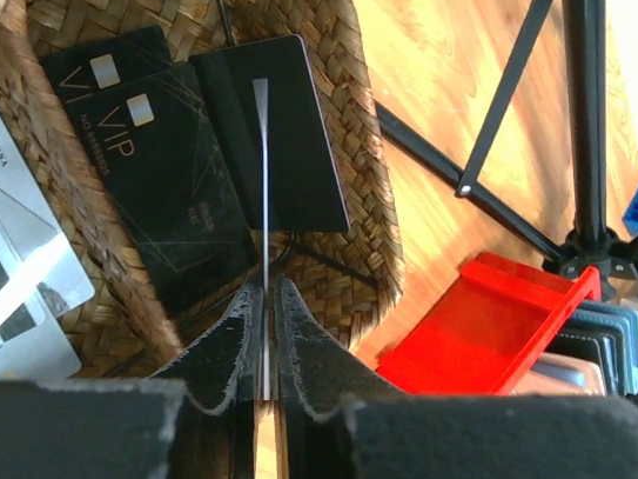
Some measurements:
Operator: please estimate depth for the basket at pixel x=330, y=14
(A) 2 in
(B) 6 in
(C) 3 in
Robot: (B) 6 in
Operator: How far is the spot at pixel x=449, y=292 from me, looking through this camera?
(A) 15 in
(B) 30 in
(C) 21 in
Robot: (A) 15 in
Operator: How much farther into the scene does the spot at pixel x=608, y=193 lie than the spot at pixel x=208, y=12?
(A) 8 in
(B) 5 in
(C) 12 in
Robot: (C) 12 in
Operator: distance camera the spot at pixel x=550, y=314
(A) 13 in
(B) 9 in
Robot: (A) 13 in
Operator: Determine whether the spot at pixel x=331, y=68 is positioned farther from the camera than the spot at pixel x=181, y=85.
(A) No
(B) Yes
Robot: (A) No
